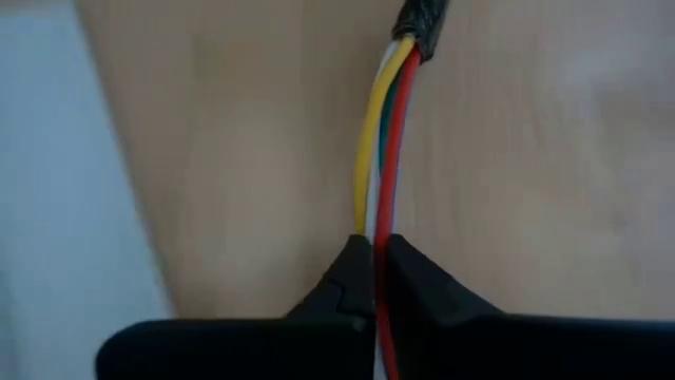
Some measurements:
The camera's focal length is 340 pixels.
What distance is point (79, 302) from the camera at? -> About 112 mm.
Distance of the black sleeve at (419, 24) relative to point (79, 302)? -> Looks like 151 mm.
what depth is the black sleeve at (419, 24) at -> 123 mm from the camera.
How far apart are point (501, 181) and point (346, 169) in real space, point to point? -> Around 64 mm.
